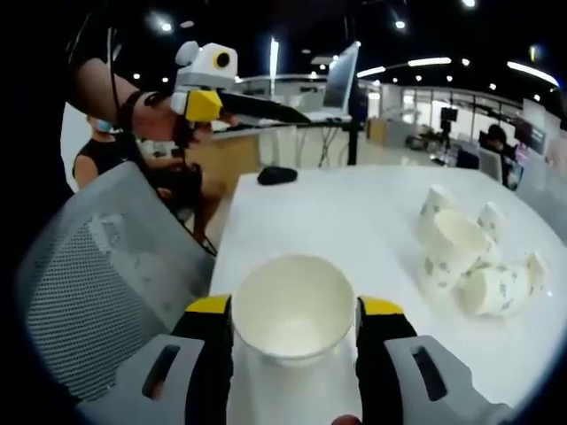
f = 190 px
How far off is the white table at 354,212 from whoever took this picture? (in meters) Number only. 0.321
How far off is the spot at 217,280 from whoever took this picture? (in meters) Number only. 0.203
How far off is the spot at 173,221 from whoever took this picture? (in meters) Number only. 0.230
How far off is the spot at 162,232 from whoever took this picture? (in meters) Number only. 0.204
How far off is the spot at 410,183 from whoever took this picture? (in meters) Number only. 0.435
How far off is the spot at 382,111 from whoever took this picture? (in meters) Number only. 4.592
